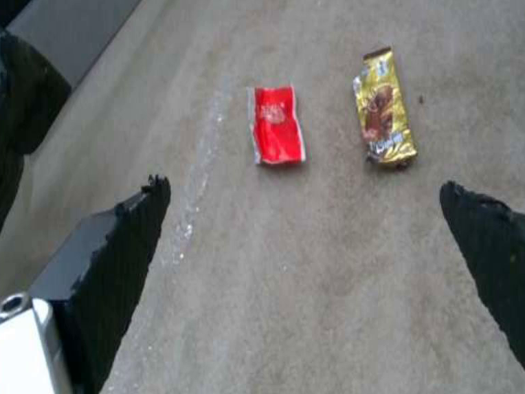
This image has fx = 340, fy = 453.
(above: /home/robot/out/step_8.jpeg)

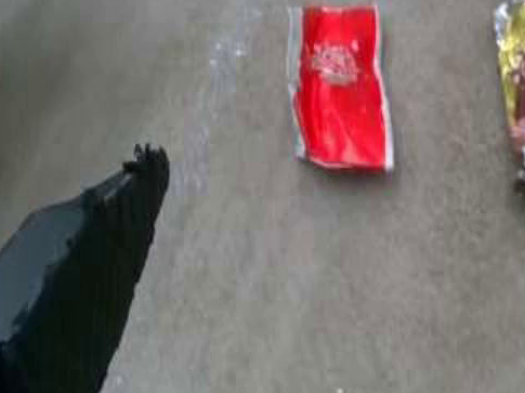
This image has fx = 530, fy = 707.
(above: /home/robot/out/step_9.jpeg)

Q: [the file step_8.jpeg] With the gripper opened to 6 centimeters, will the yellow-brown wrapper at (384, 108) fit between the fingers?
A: no
